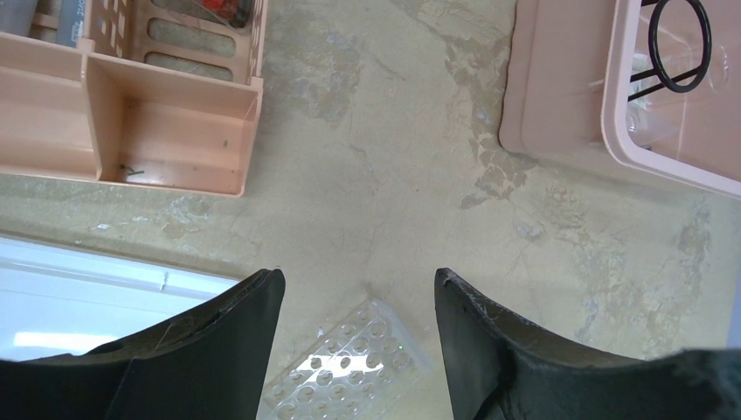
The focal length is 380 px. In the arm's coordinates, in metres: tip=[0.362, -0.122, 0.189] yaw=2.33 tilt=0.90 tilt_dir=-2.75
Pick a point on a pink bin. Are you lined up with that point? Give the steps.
Pink bin: pixel (559, 96)
Where the gripper would land if it went straight down: (277, 241)
Error right in the image ≈ 0.206 m
Error up in the image ≈ 0.118 m
Image right, in the arm's axes = (cos(yaw), sin(yaw)) = (cos(2.33), sin(2.33)) = (-0.688, 0.725)
Image up, in the arm's axes = (-sin(yaw), cos(yaw)) = (-0.725, -0.688)
Move = error right · image right + error up · image up = 0.206 · (-0.688, 0.725) + 0.118 · (-0.725, -0.688) = (-0.227, 0.068) m
Goal = tip + move = (0.362, -0.122) + (-0.227, 0.068) = (0.135, -0.054) m
Distance to move = √((-0.227)² + 0.068²) = 0.237 m
Lined up (within 0.02 m)? 0.237 ≥ 0.02, so no
